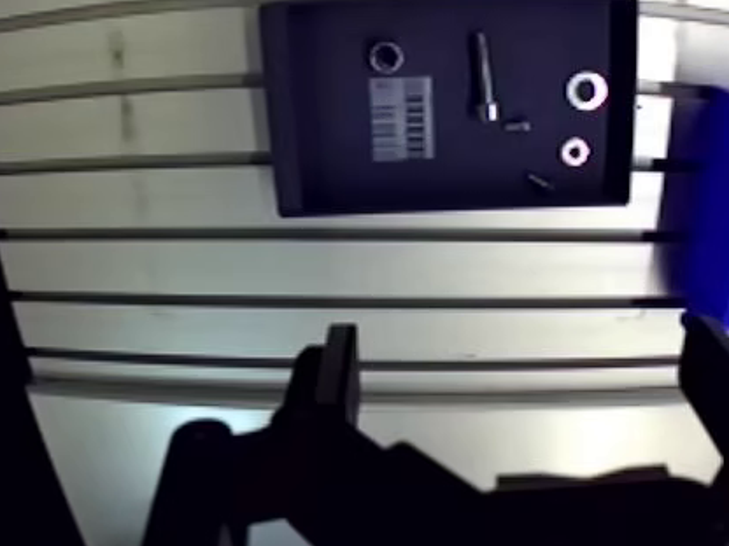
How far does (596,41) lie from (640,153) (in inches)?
3.14

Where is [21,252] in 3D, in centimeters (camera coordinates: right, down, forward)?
(-25.2, -1.4, 44.8)

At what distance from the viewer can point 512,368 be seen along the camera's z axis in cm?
47.2

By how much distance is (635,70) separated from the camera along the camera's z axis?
13.53 inches

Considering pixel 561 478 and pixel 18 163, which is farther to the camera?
pixel 561 478

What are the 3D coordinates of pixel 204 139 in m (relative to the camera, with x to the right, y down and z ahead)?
(-0.100, -0.083, 0.406)

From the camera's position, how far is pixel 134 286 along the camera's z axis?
17.89 inches

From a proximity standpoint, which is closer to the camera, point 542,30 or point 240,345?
point 542,30

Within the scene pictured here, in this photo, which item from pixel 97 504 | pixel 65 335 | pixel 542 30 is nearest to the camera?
pixel 542 30

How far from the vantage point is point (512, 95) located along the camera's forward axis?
1.241 ft

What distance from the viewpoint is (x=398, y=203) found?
40.2 cm

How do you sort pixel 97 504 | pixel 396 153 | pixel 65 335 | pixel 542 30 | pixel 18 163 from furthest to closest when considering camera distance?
pixel 97 504 > pixel 65 335 > pixel 18 163 > pixel 396 153 > pixel 542 30

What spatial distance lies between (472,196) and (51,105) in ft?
0.918

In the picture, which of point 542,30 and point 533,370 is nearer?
point 542,30

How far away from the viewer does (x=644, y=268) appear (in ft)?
1.408

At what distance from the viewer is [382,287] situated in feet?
1.460

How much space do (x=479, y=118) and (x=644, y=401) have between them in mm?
250

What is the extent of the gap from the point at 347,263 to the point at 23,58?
10.18 inches

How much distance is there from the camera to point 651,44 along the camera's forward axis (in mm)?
363

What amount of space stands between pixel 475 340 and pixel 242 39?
252mm

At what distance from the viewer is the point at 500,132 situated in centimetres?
38.9

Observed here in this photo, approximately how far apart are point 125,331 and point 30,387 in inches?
4.30

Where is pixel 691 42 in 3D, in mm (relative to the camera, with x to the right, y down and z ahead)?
(199, -142, 361)
